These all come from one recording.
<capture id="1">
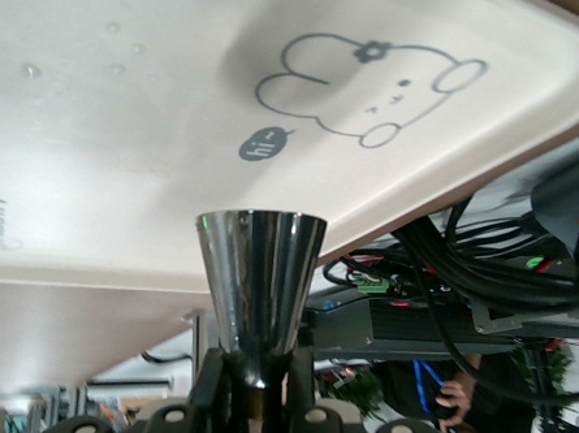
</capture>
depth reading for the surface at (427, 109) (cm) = 17.8
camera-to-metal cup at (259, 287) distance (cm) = 13.3
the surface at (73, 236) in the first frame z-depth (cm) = 28.2
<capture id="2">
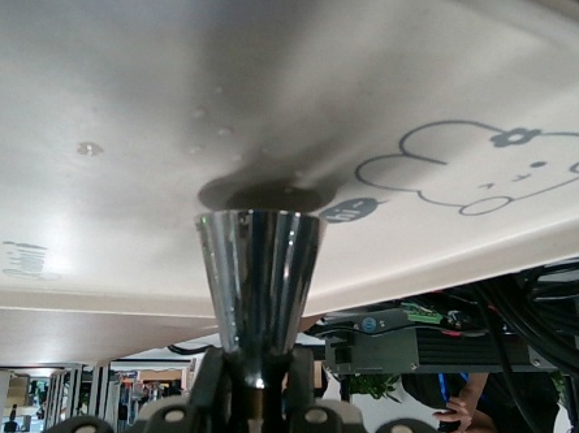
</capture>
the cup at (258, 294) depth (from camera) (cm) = 13.4
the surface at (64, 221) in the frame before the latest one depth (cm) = 25.8
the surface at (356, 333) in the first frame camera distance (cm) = 46.4
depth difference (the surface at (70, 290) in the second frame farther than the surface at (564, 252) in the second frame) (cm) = 12.0
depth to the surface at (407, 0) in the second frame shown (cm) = 7.4
